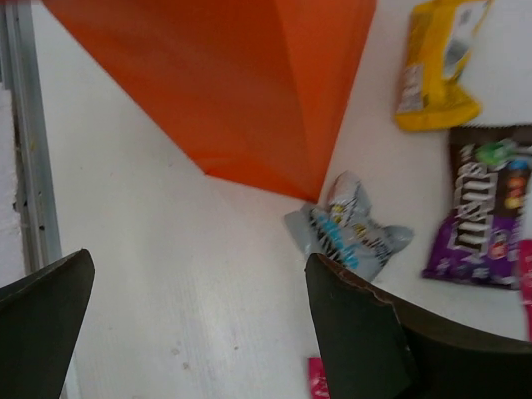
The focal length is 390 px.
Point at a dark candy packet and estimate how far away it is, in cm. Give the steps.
Location: (476, 248)
Endpoints: (470, 283), (490, 128)
Span in pixels = √((490 - 470)² + (283 - 128)²) = 156 px
Actual span ≈ 12.2 cm
Distance from the camera = focal length × actual span / span in pixels = 390 × 12.2 / 156 = 30.5 cm
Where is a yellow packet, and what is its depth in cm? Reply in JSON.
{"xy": [445, 23], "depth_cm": 31.9}
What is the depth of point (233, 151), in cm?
28.8
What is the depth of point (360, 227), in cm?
31.3
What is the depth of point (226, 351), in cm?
33.7
